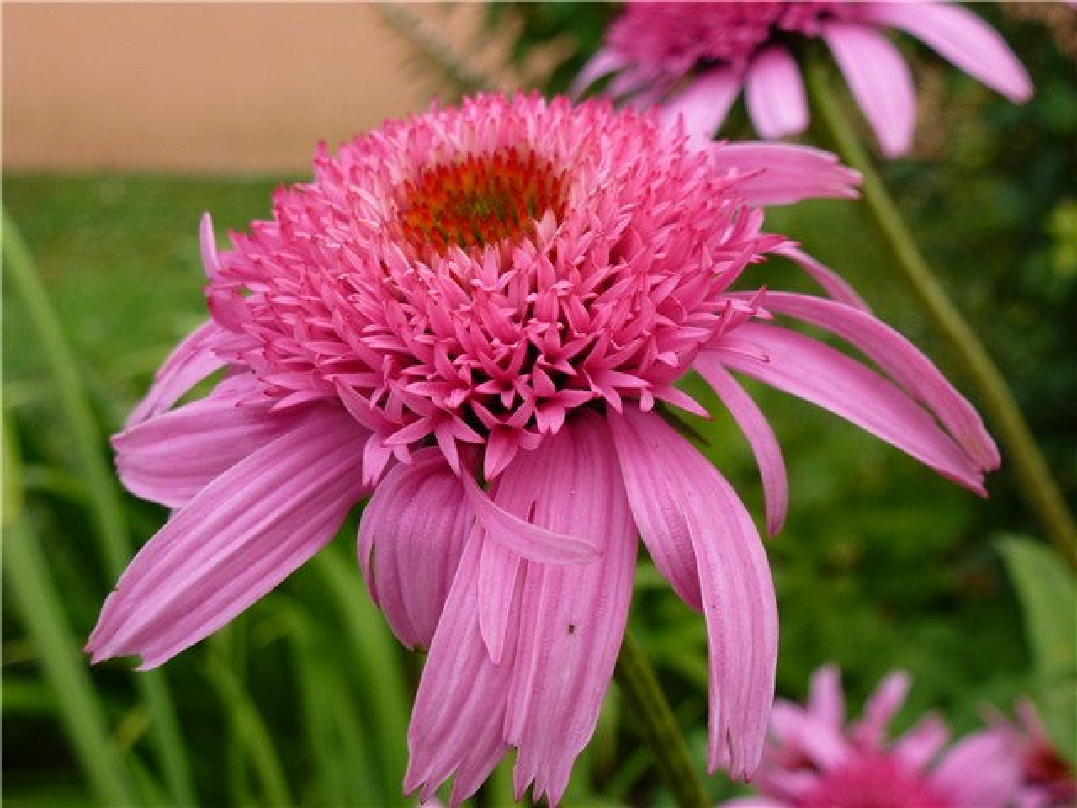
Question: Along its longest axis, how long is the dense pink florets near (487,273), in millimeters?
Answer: I'd guess 50 mm.

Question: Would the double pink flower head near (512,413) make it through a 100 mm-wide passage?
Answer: Yes

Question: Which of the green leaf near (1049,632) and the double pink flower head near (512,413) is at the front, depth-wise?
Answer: It's the double pink flower head.

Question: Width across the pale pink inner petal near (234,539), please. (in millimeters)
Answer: That'd be about 10 mm.

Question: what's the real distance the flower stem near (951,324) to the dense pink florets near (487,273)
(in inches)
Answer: Estimated: 4.4 in.

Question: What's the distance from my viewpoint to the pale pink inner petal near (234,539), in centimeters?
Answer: The camera is 15.9 cm from the pale pink inner petal near (234,539).

